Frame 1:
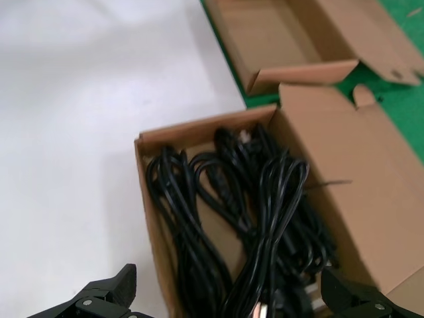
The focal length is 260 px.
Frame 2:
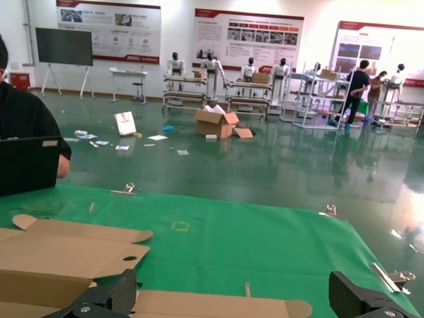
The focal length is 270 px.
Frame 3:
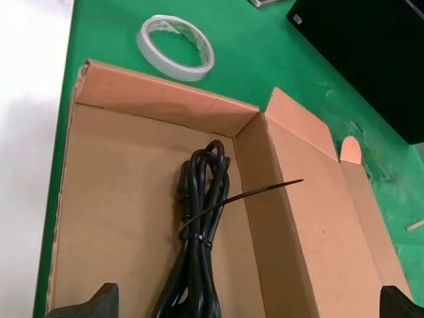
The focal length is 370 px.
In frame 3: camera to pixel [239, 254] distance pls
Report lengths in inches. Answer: 13.4in
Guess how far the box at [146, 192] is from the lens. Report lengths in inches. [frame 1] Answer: 10.8in
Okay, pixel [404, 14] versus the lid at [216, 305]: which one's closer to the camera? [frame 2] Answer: The lid at [216, 305]
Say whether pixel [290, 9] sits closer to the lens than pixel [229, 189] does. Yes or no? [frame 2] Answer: No
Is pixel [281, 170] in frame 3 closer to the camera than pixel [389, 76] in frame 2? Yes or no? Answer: Yes
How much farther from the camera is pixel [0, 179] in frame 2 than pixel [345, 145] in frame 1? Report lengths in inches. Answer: 12.2in
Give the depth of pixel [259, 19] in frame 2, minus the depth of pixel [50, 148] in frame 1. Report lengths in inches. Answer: 210.4in
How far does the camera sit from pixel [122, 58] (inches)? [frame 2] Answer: 244.6in
